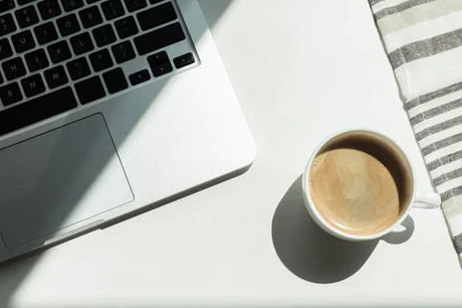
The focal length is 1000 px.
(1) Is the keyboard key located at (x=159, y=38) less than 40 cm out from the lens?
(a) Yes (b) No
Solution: b
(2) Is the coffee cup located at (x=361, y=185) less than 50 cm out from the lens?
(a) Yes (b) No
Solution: b
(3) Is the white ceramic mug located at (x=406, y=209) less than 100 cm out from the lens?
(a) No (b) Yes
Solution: b
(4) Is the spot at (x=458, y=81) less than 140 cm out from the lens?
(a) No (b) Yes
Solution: b
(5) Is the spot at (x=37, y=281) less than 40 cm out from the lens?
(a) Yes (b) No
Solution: b
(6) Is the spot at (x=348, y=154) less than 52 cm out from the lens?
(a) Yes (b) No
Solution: b
